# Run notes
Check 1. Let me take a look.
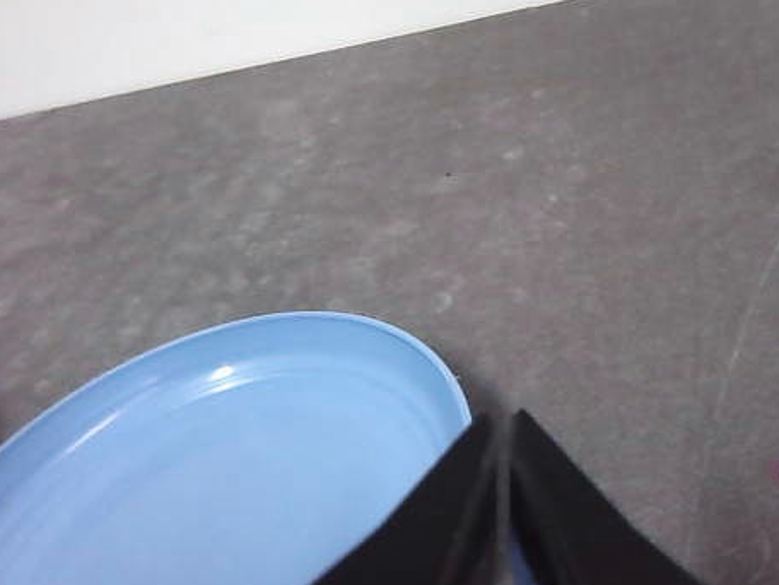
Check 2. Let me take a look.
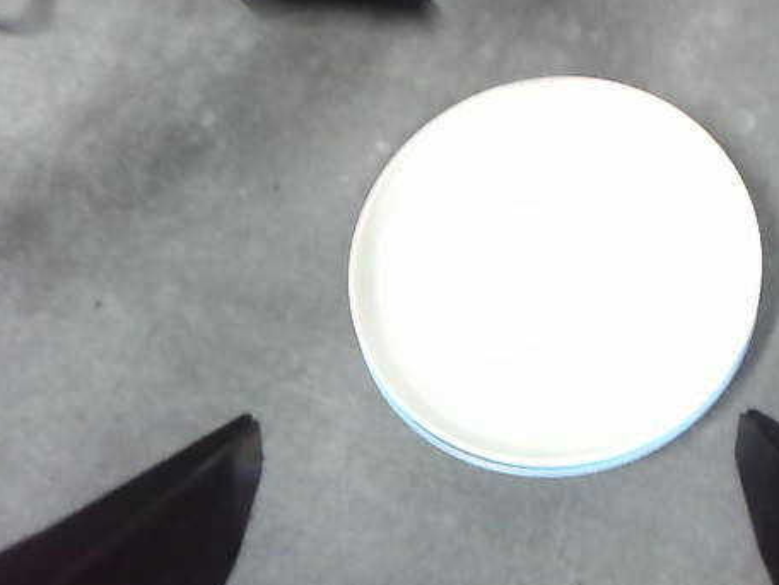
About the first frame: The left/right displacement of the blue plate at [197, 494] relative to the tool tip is 11cm to the left.
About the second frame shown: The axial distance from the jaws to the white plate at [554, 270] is 27cm.
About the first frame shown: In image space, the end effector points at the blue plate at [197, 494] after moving down.
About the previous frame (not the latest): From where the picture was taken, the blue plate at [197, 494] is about 29cm away.
